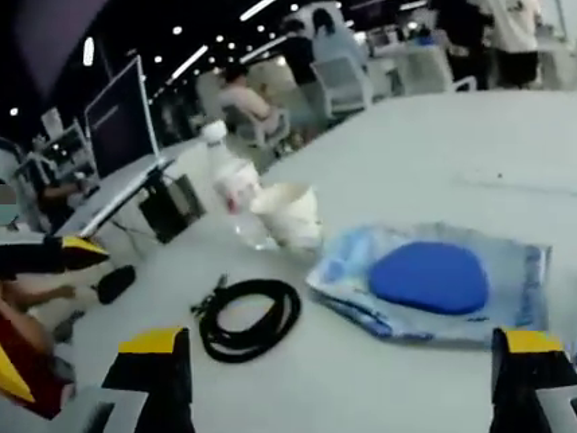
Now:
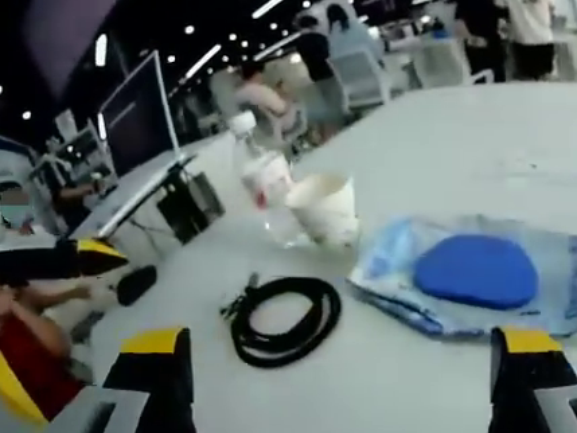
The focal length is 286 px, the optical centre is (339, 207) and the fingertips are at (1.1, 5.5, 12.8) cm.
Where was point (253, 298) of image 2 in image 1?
[221, 298]
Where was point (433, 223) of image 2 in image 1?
[394, 230]
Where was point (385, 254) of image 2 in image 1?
[341, 260]
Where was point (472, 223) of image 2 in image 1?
[431, 231]
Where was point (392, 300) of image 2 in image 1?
[346, 303]
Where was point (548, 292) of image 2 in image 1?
[498, 299]
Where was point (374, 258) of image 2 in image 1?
[330, 263]
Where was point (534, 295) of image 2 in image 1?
[484, 301]
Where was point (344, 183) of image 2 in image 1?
[306, 191]
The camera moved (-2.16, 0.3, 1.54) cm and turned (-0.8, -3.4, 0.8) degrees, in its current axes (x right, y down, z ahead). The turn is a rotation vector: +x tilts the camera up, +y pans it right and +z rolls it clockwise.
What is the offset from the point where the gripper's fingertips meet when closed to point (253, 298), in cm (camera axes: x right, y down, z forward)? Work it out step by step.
Same point in image 1: (221, 298)
Lens distortion: too large to triangulate
Depth ≈ 27.8 cm
Right of the camera ≈ -9.0 cm
Down from the camera ≈ 9.5 cm
From the fingertips = (right, down, depth) − fingertips = (-9.0, 9.5, 27.8) − (1.1, 5.5, 12.8) = (-10.1, 4.0, 15.0) cm
Between the fingers? no
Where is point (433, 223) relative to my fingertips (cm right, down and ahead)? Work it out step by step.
Same point in image 1: (394, 230)
Lens distortion: too large to triangulate
Depth ≈ 28.7 cm
Right of the camera ≈ 9.9 cm
Down from the camera ≈ 1.7 cm
From the fingertips = (right, down, depth) − fingertips = (9.9, 1.7, 28.7) − (1.1, 5.5, 12.8) = (8.8, -3.8, 15.9) cm
Between the fingers? no
